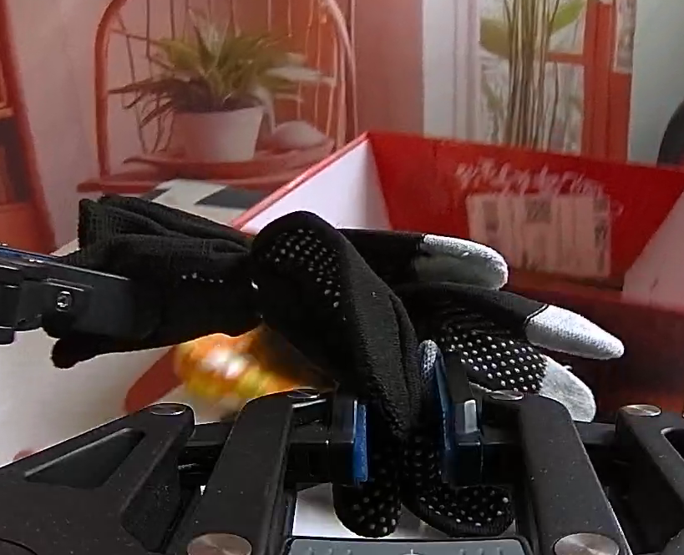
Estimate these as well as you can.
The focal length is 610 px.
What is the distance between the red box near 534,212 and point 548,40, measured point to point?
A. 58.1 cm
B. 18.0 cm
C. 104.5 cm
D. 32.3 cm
A. 58.1 cm
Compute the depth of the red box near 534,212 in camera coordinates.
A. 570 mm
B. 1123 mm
A. 570 mm
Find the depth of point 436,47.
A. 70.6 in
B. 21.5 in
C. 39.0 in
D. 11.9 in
C. 39.0 in
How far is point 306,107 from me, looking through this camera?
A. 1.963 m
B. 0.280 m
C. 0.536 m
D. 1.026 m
D. 1.026 m
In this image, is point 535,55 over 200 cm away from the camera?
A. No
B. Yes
A. No
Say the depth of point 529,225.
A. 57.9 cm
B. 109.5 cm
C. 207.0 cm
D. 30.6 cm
A. 57.9 cm
